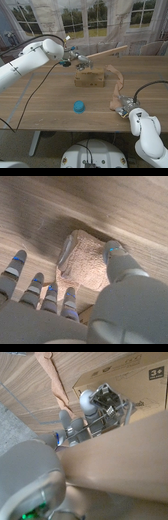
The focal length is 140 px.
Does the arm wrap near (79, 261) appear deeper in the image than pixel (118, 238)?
no
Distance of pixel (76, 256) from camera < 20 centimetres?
yes
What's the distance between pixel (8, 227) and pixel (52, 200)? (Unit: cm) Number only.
8.5
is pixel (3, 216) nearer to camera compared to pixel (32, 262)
yes
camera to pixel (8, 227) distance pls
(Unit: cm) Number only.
19.7
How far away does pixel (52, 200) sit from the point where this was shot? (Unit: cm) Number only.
15.7
